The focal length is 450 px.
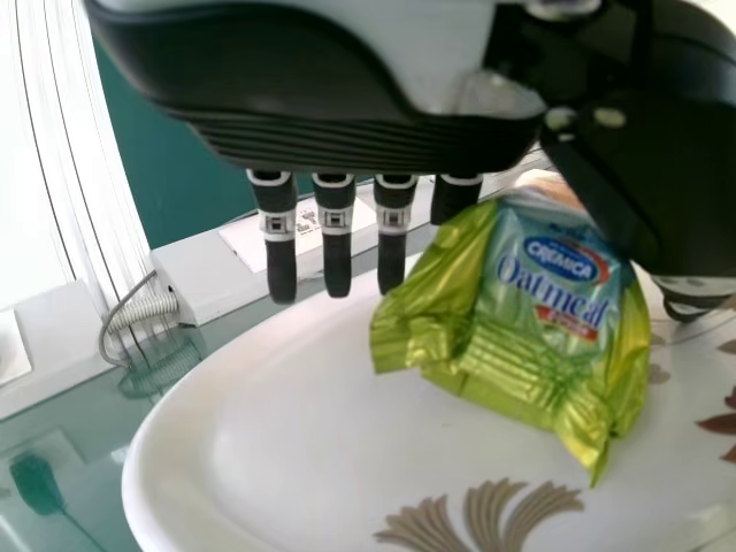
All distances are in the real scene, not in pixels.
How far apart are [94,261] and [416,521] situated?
1.373ft

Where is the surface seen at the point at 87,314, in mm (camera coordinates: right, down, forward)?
(-246, 43, 335)

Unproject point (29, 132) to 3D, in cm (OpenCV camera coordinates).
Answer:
(-35.1, -13.3, 36.1)

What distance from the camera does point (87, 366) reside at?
303 mm

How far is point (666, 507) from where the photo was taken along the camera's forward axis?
61 mm

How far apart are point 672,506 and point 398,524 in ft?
0.167

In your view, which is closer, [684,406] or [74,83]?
[684,406]

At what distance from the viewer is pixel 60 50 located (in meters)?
0.387

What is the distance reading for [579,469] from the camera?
0.255 ft

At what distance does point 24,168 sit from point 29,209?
43mm

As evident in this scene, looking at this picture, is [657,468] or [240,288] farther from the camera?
[240,288]

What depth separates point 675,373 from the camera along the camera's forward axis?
0.095 metres

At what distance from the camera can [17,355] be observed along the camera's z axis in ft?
0.926

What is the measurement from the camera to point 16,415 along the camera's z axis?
25.6 cm

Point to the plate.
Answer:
[277,424]

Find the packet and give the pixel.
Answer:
(536, 315)

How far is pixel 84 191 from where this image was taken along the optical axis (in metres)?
0.389

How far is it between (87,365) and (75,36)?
36.5 cm

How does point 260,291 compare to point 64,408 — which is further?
point 260,291
